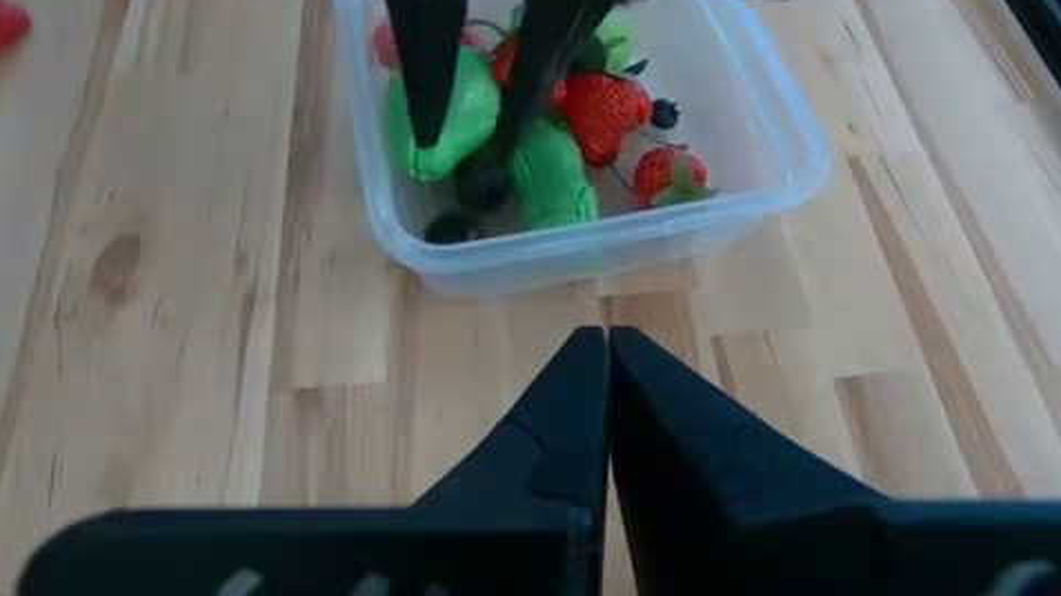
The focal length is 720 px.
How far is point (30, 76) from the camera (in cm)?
34.1
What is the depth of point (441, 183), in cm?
32.8
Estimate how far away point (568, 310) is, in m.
0.303
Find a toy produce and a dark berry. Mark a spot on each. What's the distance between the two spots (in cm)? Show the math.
Toy produce: at (559, 199), depth ~ 30.3 cm
Dark berry: at (661, 110), depth ~ 34.7 cm
Gap in the image plane ~ 6.7 cm
Depth gap = 34.7 - 30.3 = 4.4 cm
Distance = sqrt(gap in the image plane**2 + depth gap**2) = sqrt(6.7**2 + 4.4**2) = 8.0 cm
